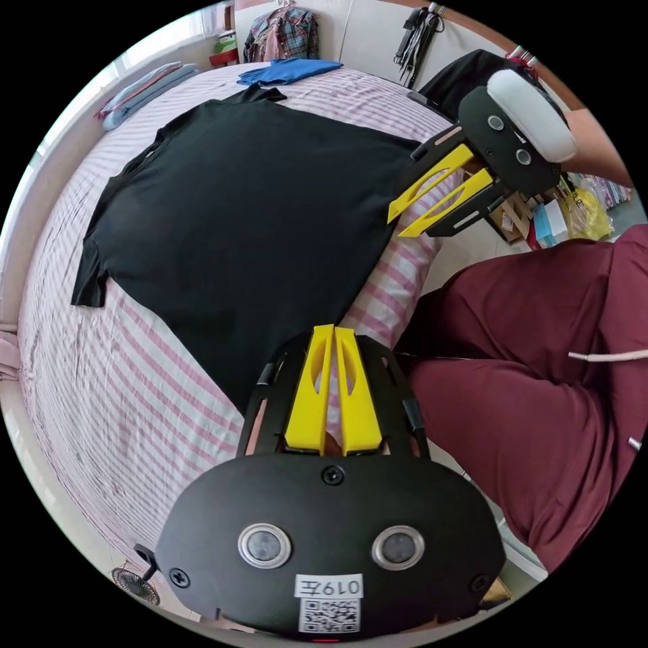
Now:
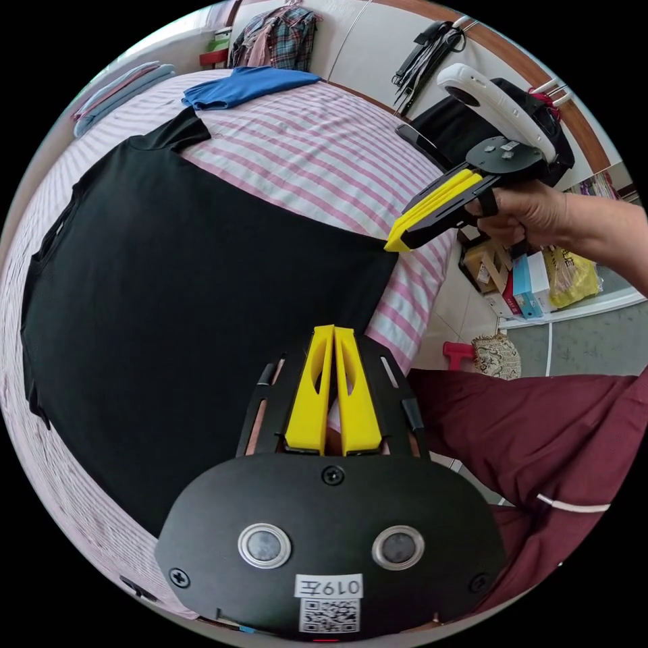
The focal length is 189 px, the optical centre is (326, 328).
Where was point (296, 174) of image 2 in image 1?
[354, 114]
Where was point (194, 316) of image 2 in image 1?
[314, 158]
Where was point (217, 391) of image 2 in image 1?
[334, 186]
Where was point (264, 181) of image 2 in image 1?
[337, 116]
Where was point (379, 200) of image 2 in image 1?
[407, 127]
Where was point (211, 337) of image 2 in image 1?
[328, 165]
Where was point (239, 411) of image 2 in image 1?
[350, 195]
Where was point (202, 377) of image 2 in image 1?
[323, 180]
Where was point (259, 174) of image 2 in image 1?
[333, 113]
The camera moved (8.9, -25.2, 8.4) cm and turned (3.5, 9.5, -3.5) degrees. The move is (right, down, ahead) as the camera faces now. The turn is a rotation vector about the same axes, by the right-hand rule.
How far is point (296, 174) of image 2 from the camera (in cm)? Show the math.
Match in image 1: (354, 114)
Lens distortion: too large to triangulate
Depth ≈ 21.1 cm
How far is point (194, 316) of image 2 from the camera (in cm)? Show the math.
Match in image 1: (314, 158)
Lens distortion: too large to triangulate
Depth ≈ 16.1 cm
